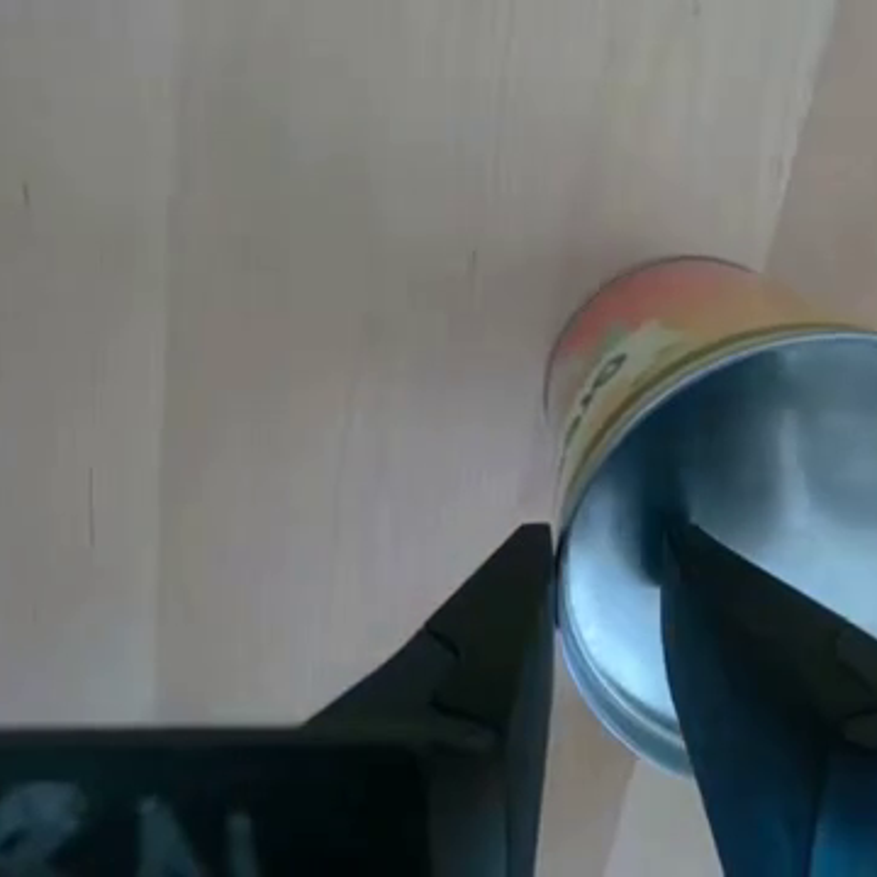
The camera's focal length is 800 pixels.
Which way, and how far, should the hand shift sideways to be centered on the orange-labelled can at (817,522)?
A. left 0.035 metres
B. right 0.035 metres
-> B.
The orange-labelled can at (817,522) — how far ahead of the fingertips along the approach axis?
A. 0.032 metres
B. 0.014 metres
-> B.
